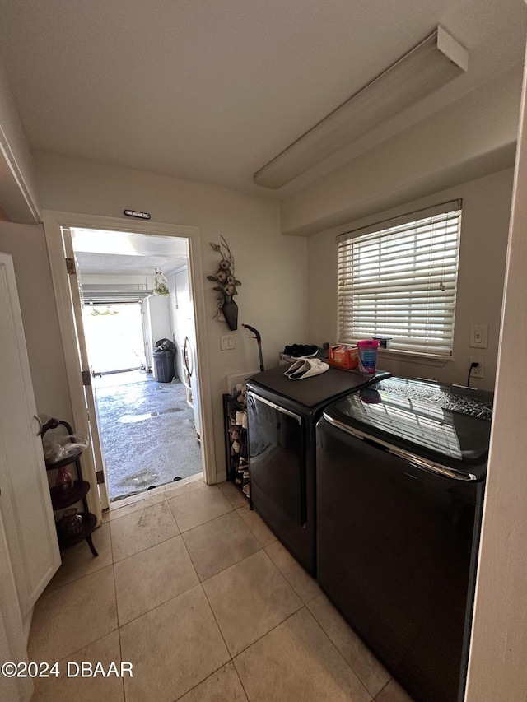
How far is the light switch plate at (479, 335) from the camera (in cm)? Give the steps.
Opposite edges: (480, 325), (480, 349)
Physical size across the view ~ 13.3 cm
Apparent size = 349 - 325 = 24 px
Focal length ~ 280 px
Depth = focal length * physical size / apparent size = 280 * 13.3 / 24 = 155.2 cm
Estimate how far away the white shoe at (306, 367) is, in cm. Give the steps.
Opposite edges: (284, 374), (328, 364)
Physical size across the view ~ 29.2 cm
Apparent size = sqrt((328 - 284)**2 + (374 - 364)**2) = 45 px
Depth = focal length * physical size / apparent size = 280 * 29.2 / 45 = 181.7 cm
